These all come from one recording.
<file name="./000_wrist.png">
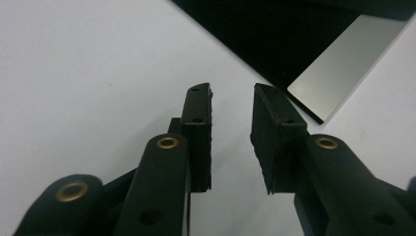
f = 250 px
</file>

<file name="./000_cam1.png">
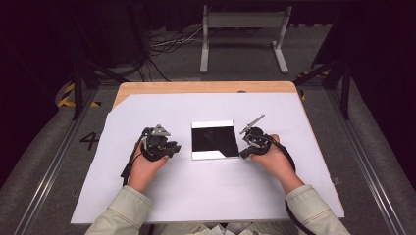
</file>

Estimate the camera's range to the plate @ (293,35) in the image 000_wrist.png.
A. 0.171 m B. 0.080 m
A
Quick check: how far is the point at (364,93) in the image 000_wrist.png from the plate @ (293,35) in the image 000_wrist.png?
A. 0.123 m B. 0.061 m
B
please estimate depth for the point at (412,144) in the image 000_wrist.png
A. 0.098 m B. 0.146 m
B
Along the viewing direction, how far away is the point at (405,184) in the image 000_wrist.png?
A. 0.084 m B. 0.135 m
B
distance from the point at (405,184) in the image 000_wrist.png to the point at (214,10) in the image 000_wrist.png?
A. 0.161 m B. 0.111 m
A
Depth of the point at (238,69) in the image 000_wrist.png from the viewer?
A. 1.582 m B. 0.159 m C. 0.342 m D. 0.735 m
B
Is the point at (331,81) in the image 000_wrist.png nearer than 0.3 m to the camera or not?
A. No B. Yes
B
